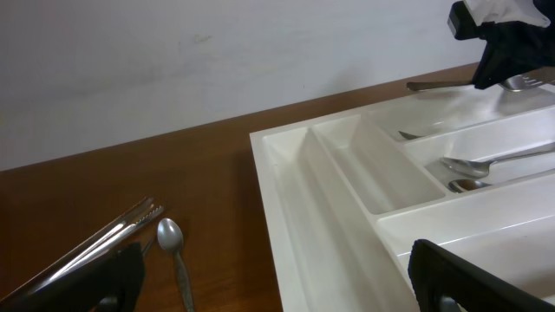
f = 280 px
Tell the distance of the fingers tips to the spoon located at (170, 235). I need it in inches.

10.4 in

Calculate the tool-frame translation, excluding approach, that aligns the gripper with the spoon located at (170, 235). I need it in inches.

left: 4.9 in / down: 5.9 in

